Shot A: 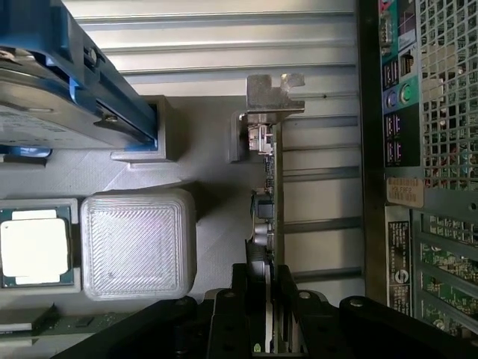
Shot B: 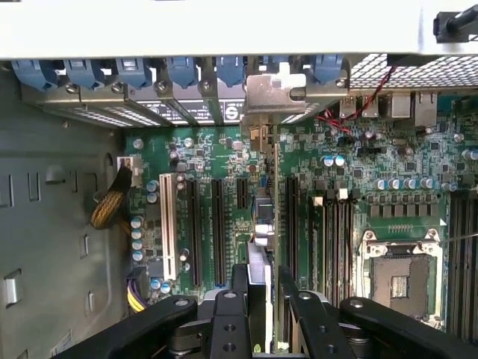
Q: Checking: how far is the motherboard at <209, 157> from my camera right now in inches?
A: 9.6 in
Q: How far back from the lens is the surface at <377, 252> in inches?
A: 9.8 in
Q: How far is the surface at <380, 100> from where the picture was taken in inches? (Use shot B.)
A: 9.0 in
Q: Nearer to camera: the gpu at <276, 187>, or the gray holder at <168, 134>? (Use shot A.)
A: the gpu
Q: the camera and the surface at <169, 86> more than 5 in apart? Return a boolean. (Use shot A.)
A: true
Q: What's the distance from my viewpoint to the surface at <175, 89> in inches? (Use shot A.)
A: 8.7 in
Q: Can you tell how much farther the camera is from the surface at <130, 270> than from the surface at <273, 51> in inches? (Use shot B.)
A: 6.4 in
